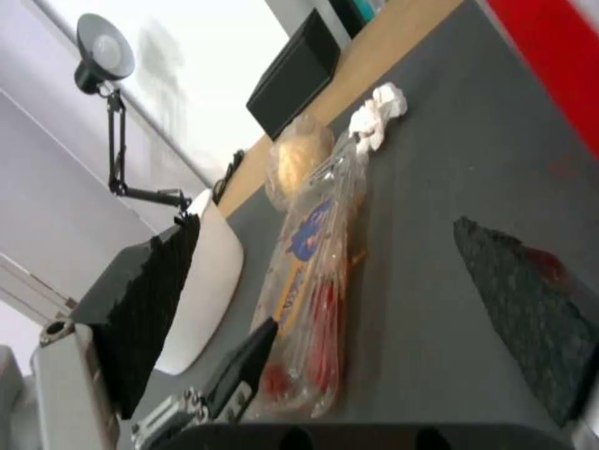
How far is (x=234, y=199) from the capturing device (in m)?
0.799

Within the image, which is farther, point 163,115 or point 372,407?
point 163,115

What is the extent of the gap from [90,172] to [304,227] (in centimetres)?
127.5

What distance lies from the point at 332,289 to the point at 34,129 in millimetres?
1385

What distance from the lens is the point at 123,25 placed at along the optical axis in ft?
2.795

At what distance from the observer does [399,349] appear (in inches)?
7.99

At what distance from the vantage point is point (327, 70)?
63.1cm

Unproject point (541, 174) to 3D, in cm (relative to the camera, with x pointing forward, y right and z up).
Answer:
(19.1, 15.2, 2.4)

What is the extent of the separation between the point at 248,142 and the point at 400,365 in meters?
0.861

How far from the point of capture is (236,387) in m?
0.209

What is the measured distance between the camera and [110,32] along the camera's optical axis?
733 mm

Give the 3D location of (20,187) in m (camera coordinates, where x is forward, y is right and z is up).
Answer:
(1.008, -0.937, 0.093)

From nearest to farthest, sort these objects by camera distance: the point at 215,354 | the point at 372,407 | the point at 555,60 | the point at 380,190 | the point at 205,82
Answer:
the point at 555,60 → the point at 372,407 → the point at 380,190 → the point at 215,354 → the point at 205,82

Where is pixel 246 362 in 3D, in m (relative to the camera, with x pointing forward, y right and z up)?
(0.211, -0.037, -0.071)

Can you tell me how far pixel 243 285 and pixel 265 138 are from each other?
0.517m

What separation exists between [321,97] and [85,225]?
0.994 metres

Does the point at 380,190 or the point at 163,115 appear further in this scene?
the point at 163,115

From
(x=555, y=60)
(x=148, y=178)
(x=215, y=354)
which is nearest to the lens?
(x=555, y=60)

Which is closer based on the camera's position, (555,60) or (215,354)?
(555,60)

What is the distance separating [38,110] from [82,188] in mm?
242

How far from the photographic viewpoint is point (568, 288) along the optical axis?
78 mm

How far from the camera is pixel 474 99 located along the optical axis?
270 millimetres

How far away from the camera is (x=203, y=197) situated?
50.2 cm
